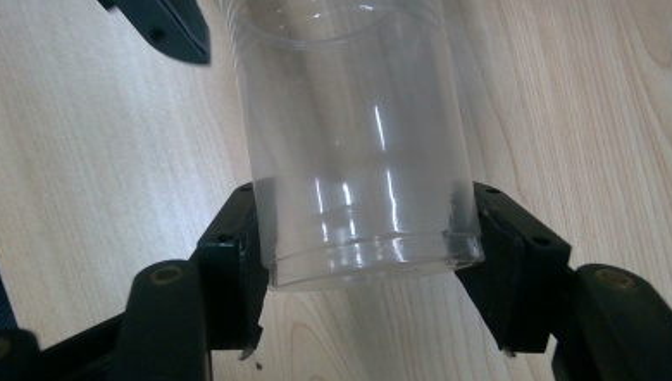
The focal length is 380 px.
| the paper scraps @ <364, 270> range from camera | no paper scraps in this image |
